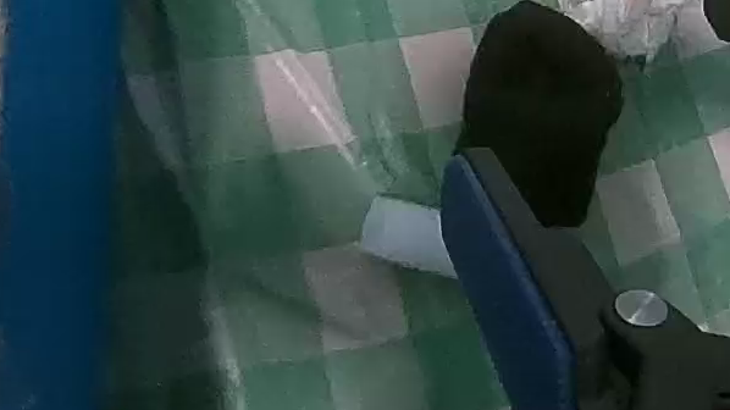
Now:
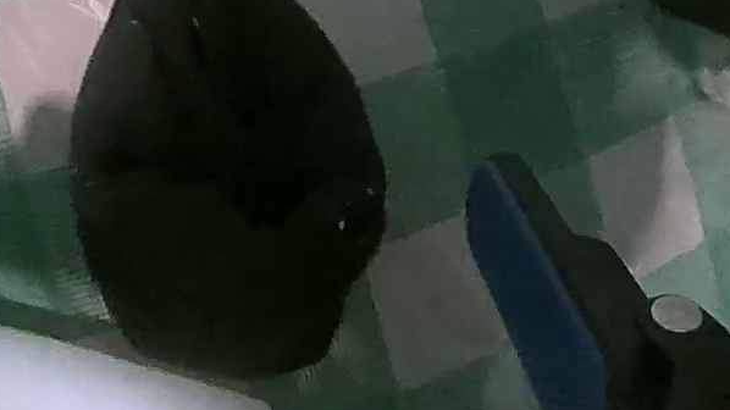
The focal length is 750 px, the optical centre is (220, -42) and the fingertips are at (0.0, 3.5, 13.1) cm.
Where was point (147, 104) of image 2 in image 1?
[518, 67]
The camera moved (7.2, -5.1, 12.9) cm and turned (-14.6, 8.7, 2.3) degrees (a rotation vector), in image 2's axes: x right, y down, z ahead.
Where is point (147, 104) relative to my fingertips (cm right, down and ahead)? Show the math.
In image 1: (518, 67)
Lens distortion: too large to triangulate
Estimated depth: about 11.2 cm
Right of the camera = (x - centre x) * depth / focal length = (147 - 220) * 11.2 / 750 = -1.1 cm
Down from the camera = (y - centre y) * depth / focal length = (104 - (-42)) * 11.2 / 750 = 2.2 cm
Offset = (right, down, depth) - fingertips = (-1.1, 2.2, 11.2) - (0.0, 3.5, 13.1) = (-1.1, -1.3, -1.9) cm
Would closing now pinch that exact spot? maybe
